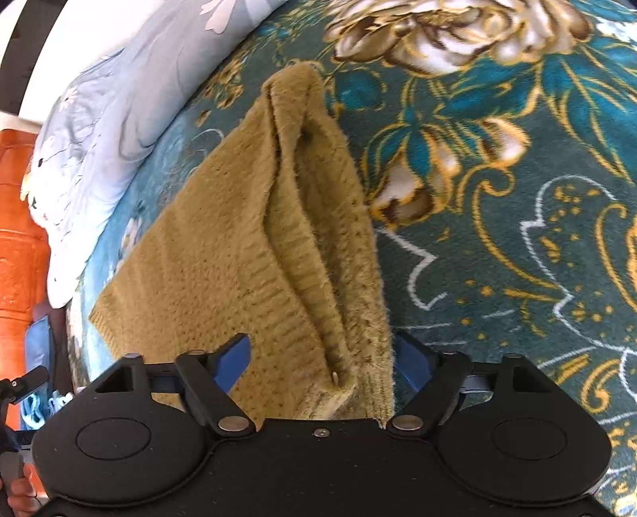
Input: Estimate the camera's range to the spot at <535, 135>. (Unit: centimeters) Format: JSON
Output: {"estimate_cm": 11.8}
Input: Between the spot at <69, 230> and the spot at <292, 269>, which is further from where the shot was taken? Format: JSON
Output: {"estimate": "spot at <69, 230>"}
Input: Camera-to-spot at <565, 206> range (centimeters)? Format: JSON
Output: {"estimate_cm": 10.8}
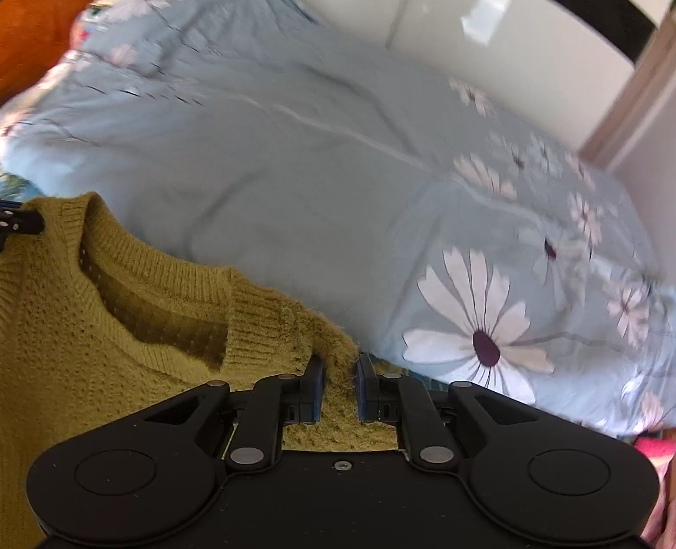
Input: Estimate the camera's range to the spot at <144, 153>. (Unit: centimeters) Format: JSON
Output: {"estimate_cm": 39.3}
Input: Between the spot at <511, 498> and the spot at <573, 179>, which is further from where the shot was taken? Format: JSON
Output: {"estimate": "spot at <573, 179>"}
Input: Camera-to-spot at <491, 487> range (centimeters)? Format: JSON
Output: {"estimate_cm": 4.3}
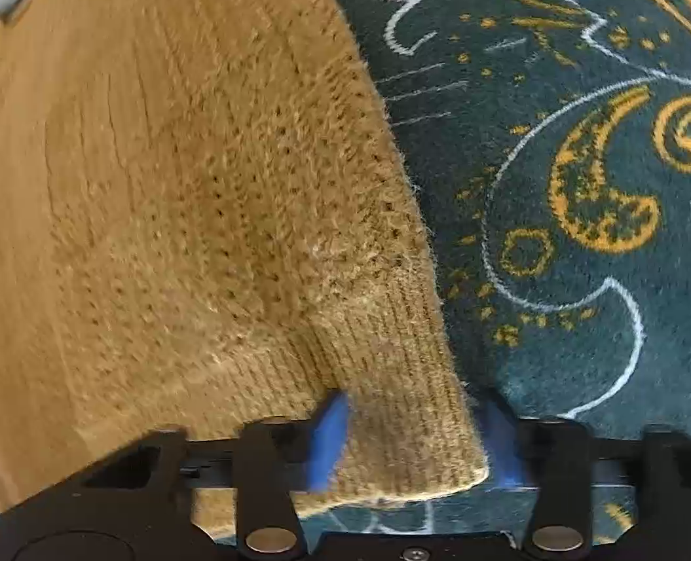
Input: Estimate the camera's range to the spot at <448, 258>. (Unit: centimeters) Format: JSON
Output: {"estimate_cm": 16.5}
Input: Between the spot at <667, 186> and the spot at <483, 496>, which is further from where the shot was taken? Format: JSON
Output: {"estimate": "spot at <483, 496>"}
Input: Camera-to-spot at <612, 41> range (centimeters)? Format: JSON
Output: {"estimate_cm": 14.1}
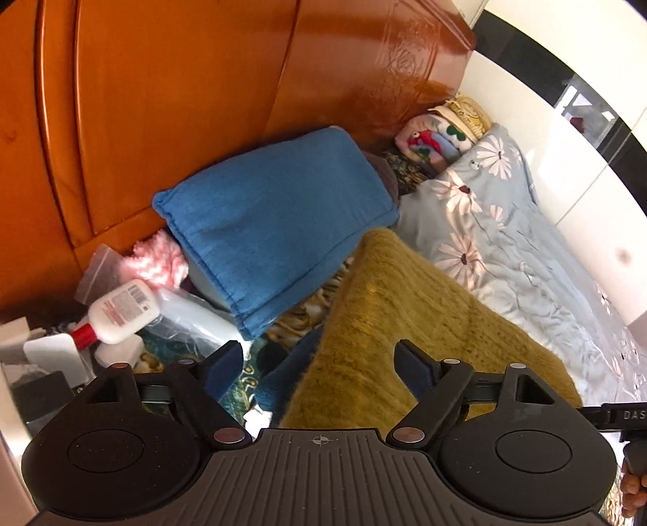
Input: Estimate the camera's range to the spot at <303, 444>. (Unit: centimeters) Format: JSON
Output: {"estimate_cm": 6.0}
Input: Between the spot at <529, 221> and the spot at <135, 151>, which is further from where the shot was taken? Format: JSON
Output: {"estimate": "spot at <529, 221>"}
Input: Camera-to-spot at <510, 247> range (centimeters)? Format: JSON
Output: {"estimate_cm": 75.1}
